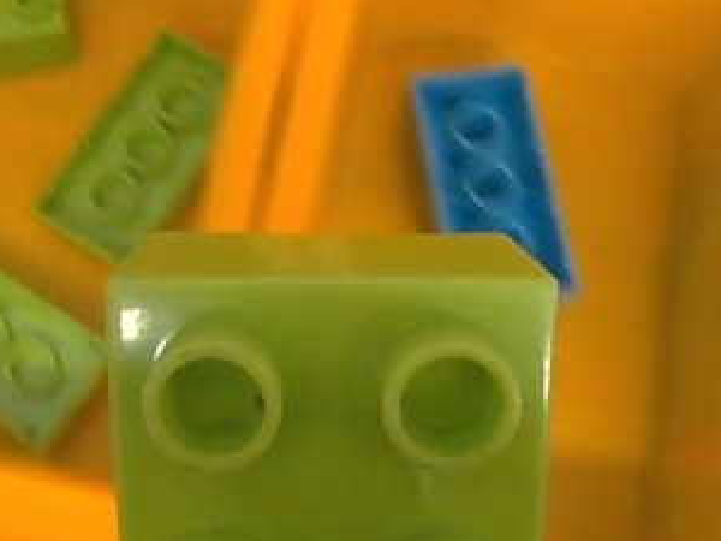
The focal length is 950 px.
### Ranking the point at (179,193) and the olive-lime brick at (330,470) by distance from the camera, which comes out farther?
point at (179,193)

### What's the as-the-crow-flies distance from the olive-lime brick at (330,470) to the blue block at (493,176)? (in inches) Round it.
8

### Farther one, the point at (54,503) or the blue block at (493,176)?
blue block at (493,176)

